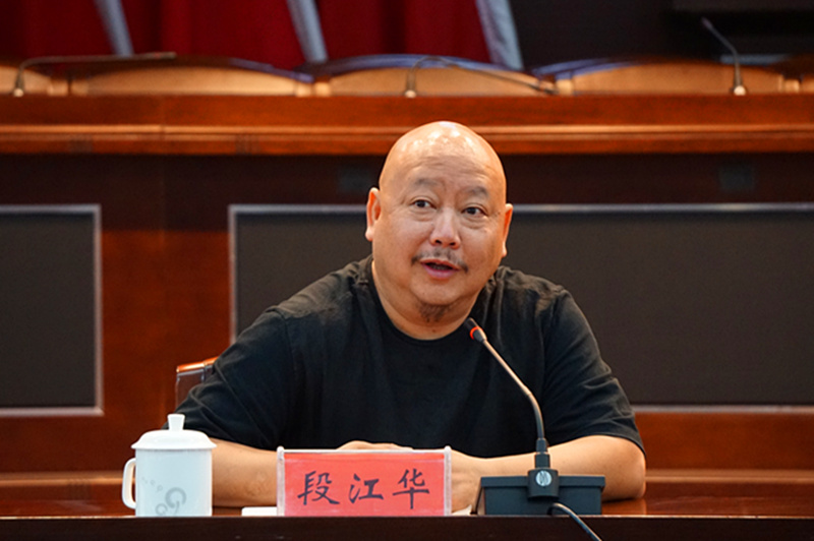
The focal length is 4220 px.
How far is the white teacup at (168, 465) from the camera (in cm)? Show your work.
Edges: (170, 414), (169, 517)
Real size parallel to the image plane ≈ 12.0 cm
Size in pixels = √((170 - 169)² + (517 - 414)²) = 103 px
Depth = focal length × real size / size in pixels = 4220 × 12.0 / 103 = 491.7 cm
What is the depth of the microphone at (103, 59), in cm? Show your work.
Edges: (11, 91), (174, 52)
Real size parallel to the image plane ≈ 35.6 cm
Size in pixels = √((174 - 11)² + (91 - 52)²) = 168 px
Depth = focal length × real size / size in pixels = 4220 × 35.6 / 168 = 894.2 cm
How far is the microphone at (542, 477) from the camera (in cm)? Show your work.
Edges: (474, 320), (486, 515)
Real size parallel to the image plane ≈ 23.1 cm
Size in pixels = √((486 - 474)² + (515 - 320)²) = 195 px
Depth = focal length × real size / size in pixels = 4220 × 23.1 / 195 = 499.9 cm
